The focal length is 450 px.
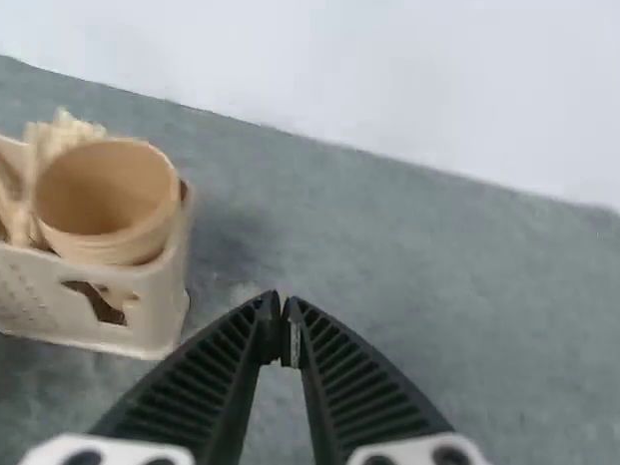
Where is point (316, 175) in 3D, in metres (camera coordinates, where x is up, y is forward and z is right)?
(0.069, 0.544, 0.008)

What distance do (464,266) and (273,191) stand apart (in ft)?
0.77

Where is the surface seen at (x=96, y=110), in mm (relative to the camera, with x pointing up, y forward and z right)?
(139, 521, -243)

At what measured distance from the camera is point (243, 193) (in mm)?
500

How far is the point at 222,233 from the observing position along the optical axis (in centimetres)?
46.2

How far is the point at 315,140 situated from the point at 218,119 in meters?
0.12

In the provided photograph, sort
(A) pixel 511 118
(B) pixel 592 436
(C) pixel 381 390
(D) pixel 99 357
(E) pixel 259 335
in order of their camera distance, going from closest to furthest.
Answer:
(C) pixel 381 390 → (E) pixel 259 335 → (D) pixel 99 357 → (B) pixel 592 436 → (A) pixel 511 118

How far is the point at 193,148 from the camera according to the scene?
522 mm

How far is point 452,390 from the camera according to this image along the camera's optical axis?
41.9cm

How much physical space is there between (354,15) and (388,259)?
24.9 cm

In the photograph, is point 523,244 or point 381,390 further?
point 523,244

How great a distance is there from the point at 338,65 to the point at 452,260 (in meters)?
0.25

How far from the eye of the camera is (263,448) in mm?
355

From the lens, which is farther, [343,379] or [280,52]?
[280,52]

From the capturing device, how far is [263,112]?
52.9cm

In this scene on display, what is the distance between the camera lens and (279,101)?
51.4 cm

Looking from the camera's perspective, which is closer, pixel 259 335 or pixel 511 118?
pixel 259 335

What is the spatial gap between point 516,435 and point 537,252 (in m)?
0.24

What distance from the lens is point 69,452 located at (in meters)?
0.07

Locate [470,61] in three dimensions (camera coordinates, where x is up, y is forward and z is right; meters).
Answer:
(0.170, 0.446, 0.160)

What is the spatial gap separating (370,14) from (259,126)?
0.663 ft

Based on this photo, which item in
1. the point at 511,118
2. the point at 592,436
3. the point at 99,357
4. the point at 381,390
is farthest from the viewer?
the point at 511,118

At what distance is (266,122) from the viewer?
539 mm
